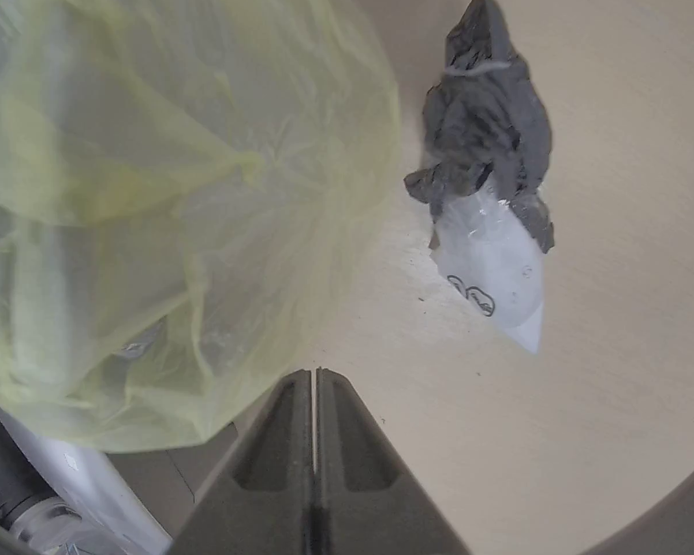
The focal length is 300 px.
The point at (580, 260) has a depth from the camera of 23.8 centimeters.
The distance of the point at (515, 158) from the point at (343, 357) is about 26.8 centimeters.
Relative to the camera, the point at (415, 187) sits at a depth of 24.0 centimeters.
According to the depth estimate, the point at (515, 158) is 13.6 centimeters from the camera.
